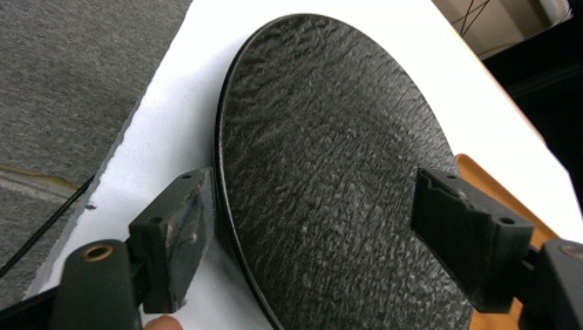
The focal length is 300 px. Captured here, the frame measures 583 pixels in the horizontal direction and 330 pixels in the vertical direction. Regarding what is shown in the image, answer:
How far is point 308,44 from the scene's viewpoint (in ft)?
0.574

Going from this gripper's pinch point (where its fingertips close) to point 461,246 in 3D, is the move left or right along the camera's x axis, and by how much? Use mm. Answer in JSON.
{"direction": "right", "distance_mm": 35}

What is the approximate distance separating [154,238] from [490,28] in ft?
5.975

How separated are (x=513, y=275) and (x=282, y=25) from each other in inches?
5.81

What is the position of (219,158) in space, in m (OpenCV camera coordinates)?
(-0.023, -0.002, 0.094)

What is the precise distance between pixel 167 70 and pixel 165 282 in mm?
99

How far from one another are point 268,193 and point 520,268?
90 millimetres

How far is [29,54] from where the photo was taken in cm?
66.1

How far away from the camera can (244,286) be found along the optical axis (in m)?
0.124

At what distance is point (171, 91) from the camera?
0.426 feet

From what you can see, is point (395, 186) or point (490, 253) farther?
point (395, 186)

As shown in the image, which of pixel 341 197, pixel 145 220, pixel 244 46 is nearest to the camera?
pixel 145 220

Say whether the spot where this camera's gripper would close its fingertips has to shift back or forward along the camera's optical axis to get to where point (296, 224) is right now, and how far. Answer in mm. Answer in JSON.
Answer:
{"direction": "forward", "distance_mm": 23}

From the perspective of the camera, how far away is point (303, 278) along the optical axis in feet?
0.422

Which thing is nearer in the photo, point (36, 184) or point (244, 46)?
point (244, 46)

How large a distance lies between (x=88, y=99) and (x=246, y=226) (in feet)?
2.584

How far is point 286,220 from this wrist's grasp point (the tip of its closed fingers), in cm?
2.9

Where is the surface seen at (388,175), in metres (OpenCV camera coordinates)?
(0.064, 0.007, 0.198)

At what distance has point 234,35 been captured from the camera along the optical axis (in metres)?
0.166

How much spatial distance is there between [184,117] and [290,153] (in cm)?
5.0

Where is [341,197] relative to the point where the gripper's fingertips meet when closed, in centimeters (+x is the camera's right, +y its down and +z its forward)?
(1.8, 1.0, 5.0)

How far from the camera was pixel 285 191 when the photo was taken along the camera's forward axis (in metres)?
0.135

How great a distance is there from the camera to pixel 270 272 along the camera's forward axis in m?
0.118

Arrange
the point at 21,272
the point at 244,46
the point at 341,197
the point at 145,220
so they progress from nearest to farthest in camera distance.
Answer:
the point at 145,220, the point at 244,46, the point at 341,197, the point at 21,272

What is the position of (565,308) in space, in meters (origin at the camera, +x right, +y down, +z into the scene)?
(0.046, 0.024, 0.050)

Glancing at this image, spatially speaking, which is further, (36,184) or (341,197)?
(36,184)

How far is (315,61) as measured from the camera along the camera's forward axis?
17.7 cm
